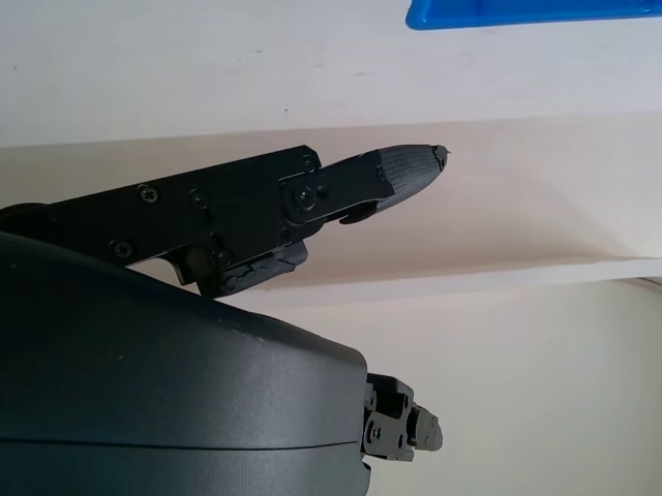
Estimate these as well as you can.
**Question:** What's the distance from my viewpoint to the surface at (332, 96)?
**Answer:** 51.3 cm

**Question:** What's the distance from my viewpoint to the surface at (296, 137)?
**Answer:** 62.7 cm

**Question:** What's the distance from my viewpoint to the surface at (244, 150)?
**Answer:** 61.2 cm

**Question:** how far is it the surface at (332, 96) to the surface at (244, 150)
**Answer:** 17.3 cm

